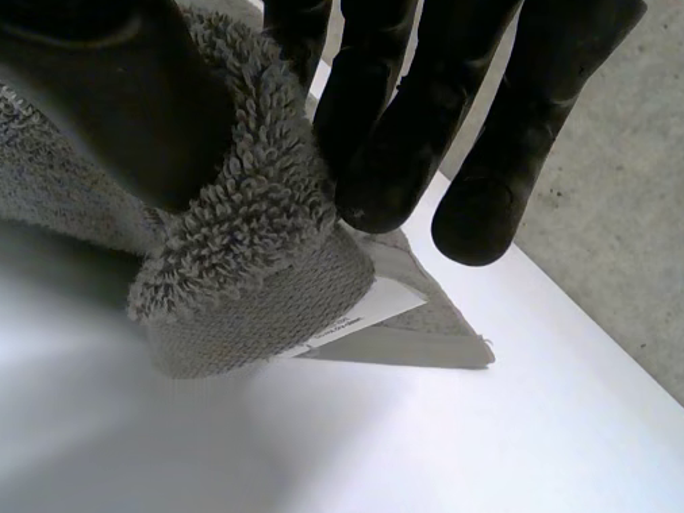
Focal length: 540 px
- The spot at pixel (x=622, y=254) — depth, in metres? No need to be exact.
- around 0.62m
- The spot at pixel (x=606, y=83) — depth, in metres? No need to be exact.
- around 0.61m
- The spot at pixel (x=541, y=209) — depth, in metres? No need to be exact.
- around 0.66m
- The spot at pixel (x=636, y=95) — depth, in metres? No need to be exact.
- around 0.60m
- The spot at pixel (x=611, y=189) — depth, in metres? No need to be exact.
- around 0.62m
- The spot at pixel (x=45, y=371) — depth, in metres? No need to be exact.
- around 0.16m
